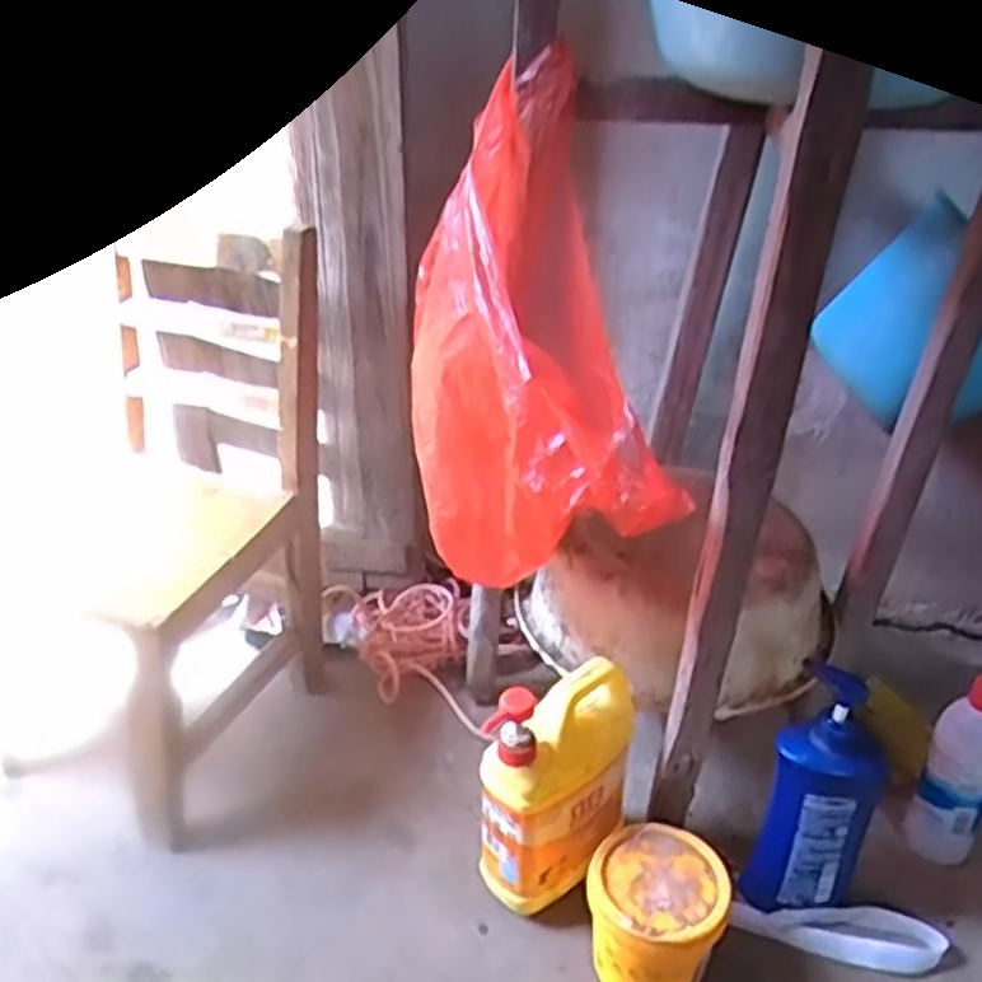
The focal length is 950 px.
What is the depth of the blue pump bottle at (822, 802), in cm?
80.5
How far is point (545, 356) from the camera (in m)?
0.672
